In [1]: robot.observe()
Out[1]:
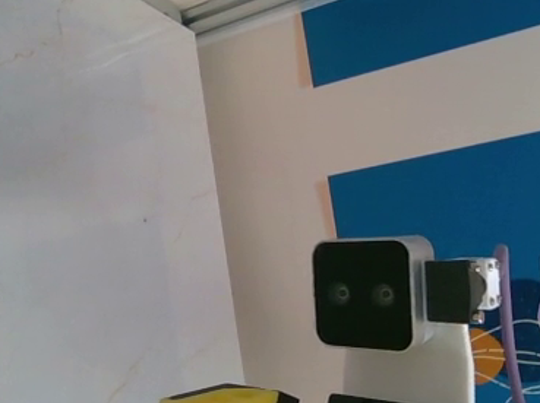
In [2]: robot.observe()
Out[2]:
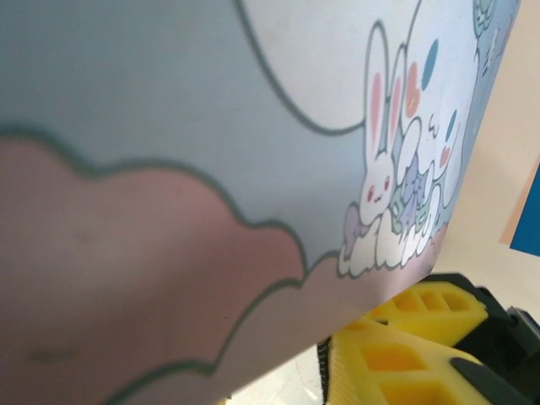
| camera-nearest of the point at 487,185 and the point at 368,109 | point at 368,109 |
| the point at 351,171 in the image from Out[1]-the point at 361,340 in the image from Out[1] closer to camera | point at 361,340 in the image from Out[1] |
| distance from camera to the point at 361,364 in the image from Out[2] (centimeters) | 6.2 |
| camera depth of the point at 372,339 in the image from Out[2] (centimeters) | 7.1 |
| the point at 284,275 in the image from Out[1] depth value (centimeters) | 72.0 |
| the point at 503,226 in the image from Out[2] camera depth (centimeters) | 55.8 |
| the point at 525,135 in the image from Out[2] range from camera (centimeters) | 51.4 |
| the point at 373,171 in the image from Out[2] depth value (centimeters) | 7.1 |
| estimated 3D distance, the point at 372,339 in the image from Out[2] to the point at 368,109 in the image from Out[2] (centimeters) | 4.8 |
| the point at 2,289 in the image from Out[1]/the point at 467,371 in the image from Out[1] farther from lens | point at 2,289 in the image from Out[1] |
